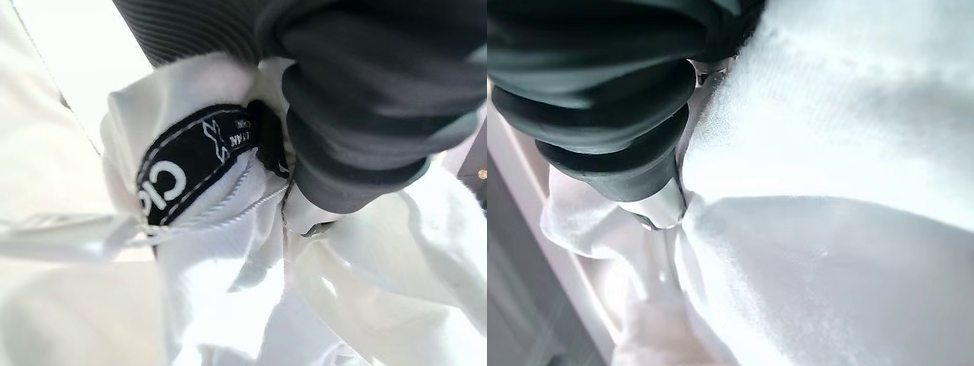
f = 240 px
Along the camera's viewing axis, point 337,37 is 0.040m out.
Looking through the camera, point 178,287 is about 0.077m away.
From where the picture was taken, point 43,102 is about 0.380m away.
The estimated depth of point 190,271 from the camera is 0.076m.
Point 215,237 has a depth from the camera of 0.075m.
